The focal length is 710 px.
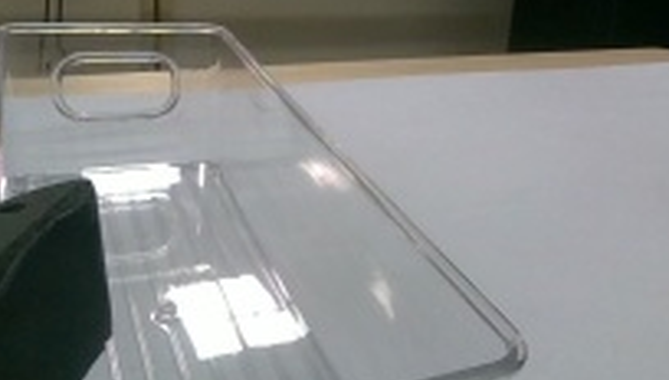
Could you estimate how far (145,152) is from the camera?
1.167ft

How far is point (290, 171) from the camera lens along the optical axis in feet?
0.862

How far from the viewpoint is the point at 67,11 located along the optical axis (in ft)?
4.695

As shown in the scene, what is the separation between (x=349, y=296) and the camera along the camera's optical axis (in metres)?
0.223

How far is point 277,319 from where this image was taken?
262 mm

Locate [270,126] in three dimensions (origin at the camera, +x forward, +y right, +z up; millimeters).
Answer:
(279, -25, 25)

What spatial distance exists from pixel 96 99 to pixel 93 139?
0.020 meters

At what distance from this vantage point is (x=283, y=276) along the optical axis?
277 millimetres

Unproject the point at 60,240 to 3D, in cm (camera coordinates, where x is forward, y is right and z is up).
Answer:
(8.0, -3.0, -0.6)

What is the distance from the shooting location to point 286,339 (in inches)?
9.94

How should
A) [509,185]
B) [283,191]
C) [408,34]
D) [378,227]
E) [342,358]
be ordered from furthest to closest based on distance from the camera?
[408,34], [509,185], [283,191], [342,358], [378,227]

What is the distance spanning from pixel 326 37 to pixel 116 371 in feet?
5.132

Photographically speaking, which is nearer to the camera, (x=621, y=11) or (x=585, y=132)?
(x=585, y=132)

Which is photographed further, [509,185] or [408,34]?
[408,34]

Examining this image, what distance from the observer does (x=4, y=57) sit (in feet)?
0.926

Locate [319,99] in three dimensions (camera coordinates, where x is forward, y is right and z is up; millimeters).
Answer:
(468, -9, 60)

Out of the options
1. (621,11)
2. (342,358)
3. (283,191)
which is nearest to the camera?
(342,358)

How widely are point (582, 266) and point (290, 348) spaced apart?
0.457 feet

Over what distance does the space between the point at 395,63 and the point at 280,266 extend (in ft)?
1.243

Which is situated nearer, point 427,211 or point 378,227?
point 378,227

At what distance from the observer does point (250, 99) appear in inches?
11.85

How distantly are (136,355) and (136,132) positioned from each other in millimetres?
138

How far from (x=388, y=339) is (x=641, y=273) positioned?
6.31 inches
